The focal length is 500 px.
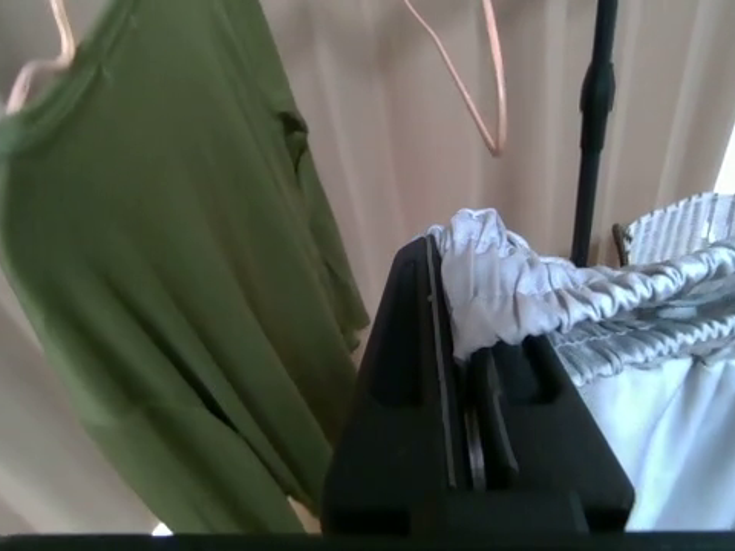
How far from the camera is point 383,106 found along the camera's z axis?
0.651m

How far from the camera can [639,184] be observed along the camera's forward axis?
0.940 metres

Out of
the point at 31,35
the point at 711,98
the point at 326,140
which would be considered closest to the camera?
the point at 31,35

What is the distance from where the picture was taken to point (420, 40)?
0.621 metres

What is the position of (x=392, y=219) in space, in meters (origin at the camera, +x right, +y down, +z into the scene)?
(0.041, -0.087, 0.766)

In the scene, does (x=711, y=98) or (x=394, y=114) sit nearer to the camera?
(x=394, y=114)

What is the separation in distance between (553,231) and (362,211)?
1.367 ft

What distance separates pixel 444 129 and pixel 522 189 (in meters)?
0.209

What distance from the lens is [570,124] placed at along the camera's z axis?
796 millimetres

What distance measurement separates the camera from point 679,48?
31.05 inches

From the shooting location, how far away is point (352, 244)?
76.7cm

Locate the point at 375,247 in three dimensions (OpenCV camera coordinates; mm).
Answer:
(15, -45, 781)

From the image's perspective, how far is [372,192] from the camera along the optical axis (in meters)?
0.717

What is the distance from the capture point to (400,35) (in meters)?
0.608

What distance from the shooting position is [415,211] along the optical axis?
2.546 ft

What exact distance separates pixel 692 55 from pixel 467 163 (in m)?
0.457

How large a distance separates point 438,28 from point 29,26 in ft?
1.406

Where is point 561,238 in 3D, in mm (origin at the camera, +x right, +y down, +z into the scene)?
(380, -75, 949)

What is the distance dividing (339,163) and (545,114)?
349 mm

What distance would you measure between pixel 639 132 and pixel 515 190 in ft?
0.877

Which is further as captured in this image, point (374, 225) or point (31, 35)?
point (374, 225)

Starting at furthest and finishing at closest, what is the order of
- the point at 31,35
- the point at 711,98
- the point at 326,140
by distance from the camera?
1. the point at 711,98
2. the point at 326,140
3. the point at 31,35

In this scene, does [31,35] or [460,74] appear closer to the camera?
[31,35]
